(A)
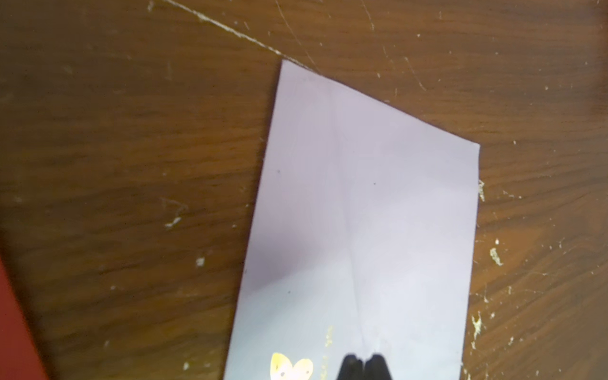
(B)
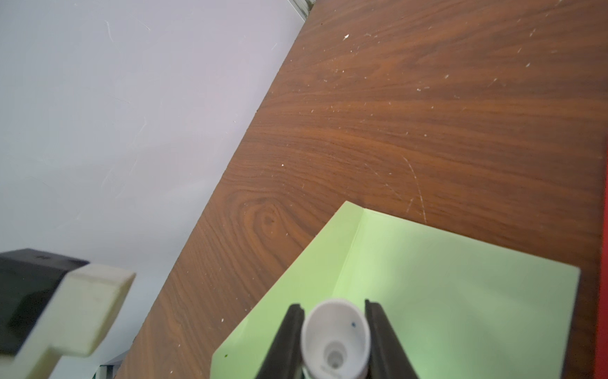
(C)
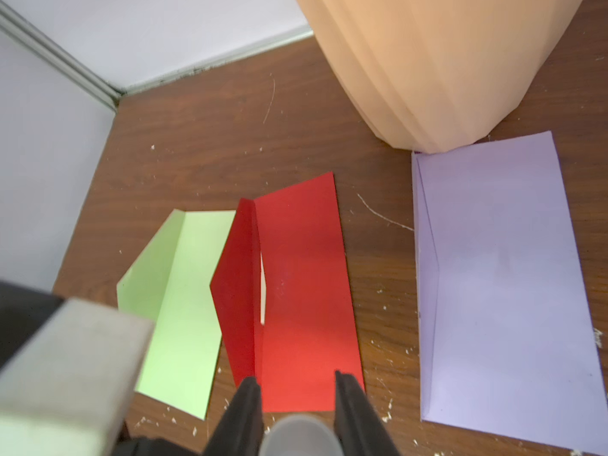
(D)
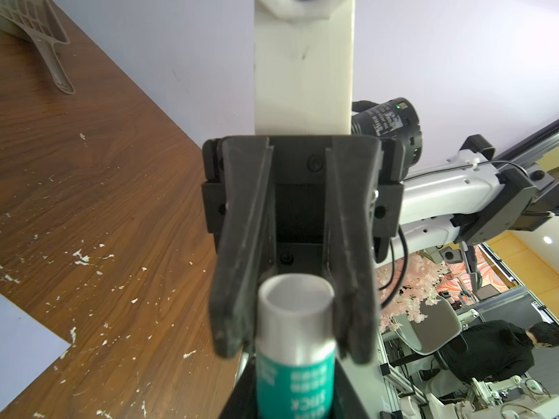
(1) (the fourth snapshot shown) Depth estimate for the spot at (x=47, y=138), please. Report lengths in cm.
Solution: 30.6 centimetres
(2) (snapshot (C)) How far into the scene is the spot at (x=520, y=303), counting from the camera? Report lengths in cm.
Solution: 24.3 centimetres
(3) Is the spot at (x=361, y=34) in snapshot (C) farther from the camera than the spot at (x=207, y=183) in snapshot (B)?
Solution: no
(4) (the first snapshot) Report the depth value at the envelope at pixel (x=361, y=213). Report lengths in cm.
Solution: 13.2 centimetres
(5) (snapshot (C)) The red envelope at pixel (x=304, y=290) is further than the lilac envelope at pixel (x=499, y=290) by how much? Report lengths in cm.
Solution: 6.7 centimetres
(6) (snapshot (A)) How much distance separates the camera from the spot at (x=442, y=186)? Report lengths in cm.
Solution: 15.0 centimetres
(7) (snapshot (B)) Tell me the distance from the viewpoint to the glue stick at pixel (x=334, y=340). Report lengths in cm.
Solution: 7.0 centimetres
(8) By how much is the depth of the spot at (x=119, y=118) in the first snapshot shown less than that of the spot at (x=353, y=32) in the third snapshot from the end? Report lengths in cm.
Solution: 24.9 centimetres
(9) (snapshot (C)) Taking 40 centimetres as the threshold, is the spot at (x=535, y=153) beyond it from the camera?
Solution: no
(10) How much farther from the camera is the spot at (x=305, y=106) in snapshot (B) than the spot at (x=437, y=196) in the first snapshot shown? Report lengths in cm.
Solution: 21.0 centimetres
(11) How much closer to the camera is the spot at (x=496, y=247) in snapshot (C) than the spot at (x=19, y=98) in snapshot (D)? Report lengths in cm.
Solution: 4.7 centimetres
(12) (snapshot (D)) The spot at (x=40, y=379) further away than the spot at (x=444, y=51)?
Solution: no
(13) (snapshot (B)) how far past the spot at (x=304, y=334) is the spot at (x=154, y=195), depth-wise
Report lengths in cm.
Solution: 36.3 centimetres
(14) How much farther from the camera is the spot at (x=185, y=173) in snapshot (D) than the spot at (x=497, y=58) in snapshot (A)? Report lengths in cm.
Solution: 30.5 centimetres
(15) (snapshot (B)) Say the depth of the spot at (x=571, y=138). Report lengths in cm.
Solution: 11.2 centimetres
